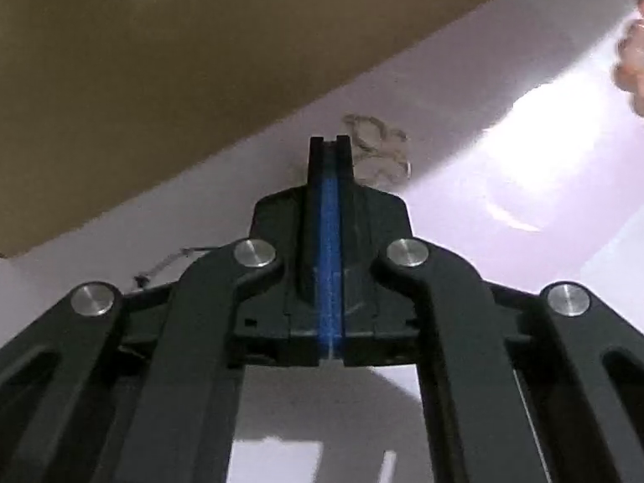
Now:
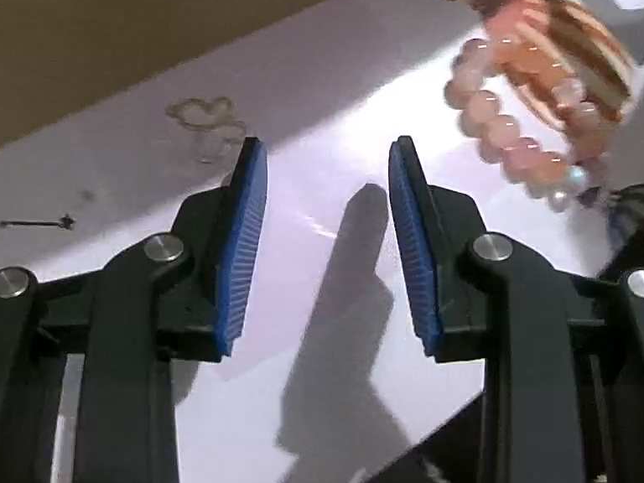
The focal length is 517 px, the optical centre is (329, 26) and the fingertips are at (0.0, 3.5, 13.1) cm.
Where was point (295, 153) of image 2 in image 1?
[482, 151]
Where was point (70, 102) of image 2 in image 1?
[241, 126]
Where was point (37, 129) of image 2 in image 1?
[211, 155]
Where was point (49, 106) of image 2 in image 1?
[212, 132]
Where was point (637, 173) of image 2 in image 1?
out of view
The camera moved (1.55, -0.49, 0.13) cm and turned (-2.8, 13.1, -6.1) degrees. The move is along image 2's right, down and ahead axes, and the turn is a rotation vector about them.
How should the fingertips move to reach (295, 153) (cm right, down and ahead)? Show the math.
In image 1: (482, 151)
Lens distortion: too large to triangulate
Depth by eye: about 13.6 cm
Right of the camera = (x - centre x) * depth / focal length = (295 - 329) * 13.6 / 517 = -0.9 cm
Down from the camera = (y - centre y) * depth / focal length = (153 - 26) * 13.6 / 517 = 3.3 cm
From the fingertips = (right, down, depth) - fingertips = (-0.9, 3.3, 13.6) - (0.0, 3.5, 13.1) = (-0.9, -0.2, 0.5) cm
Between the fingers? maybe
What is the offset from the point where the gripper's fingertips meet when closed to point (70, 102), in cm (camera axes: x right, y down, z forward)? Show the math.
In image 1: (241, 126)
Lens distortion: too large to triangulate
Depth by eye: about 12.1 cm
Right of the camera: about -6.7 cm
Down from the camera: about 2.0 cm
From the fingertips = (right, down, depth) - fingertips = (-6.7, 2.0, 12.1) - (0.0, 3.5, 13.1) = (-6.7, -1.5, -1.0) cm
Between the fingers? no
